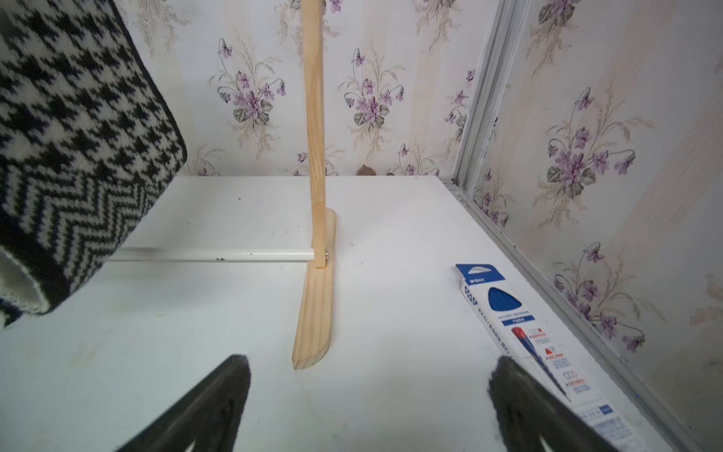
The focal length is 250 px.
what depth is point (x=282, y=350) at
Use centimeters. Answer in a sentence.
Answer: Along the camera's viewing axis, point (x=282, y=350) is 21.7 centimeters out.
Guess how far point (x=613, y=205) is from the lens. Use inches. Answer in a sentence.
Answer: Along the camera's viewing axis, point (x=613, y=205) is 11.8 inches out.
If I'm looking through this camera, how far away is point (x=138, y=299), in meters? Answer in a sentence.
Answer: From where the picture was taken, point (x=138, y=299) is about 0.248 meters away.
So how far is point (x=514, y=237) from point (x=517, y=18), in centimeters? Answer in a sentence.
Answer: A straight line from point (x=514, y=237) to point (x=517, y=18) would be 33.9 centimeters long.
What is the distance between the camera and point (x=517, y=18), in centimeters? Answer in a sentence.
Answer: Relative to the camera, point (x=517, y=18) sits at a depth of 41.7 centimeters.
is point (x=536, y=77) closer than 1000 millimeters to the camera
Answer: Yes.
